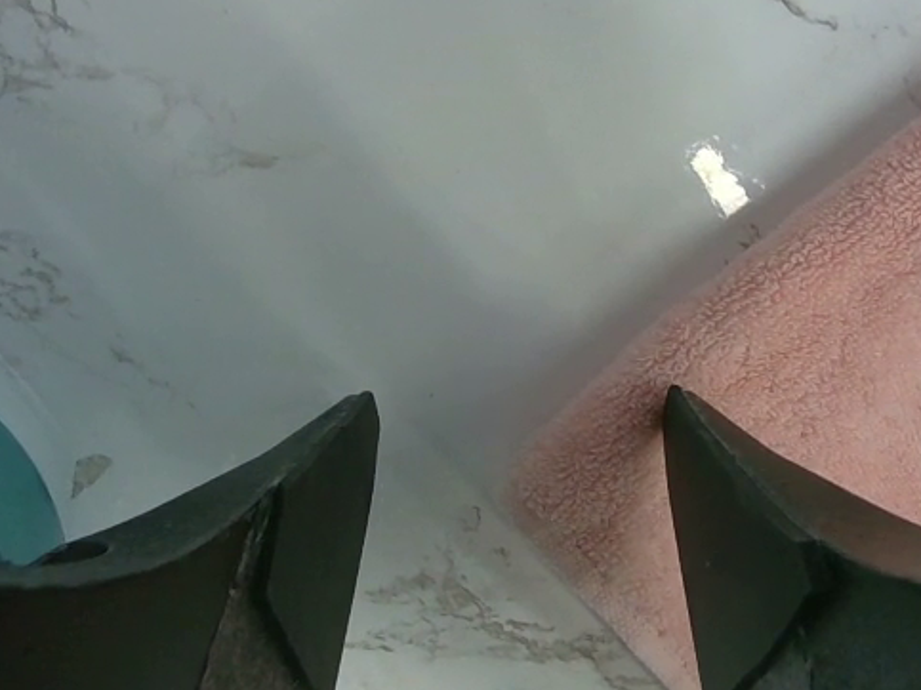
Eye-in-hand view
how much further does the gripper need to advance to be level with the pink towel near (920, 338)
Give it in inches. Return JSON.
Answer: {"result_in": 0.7}
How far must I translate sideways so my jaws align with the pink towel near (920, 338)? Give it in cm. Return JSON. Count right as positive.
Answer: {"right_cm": 8.7}
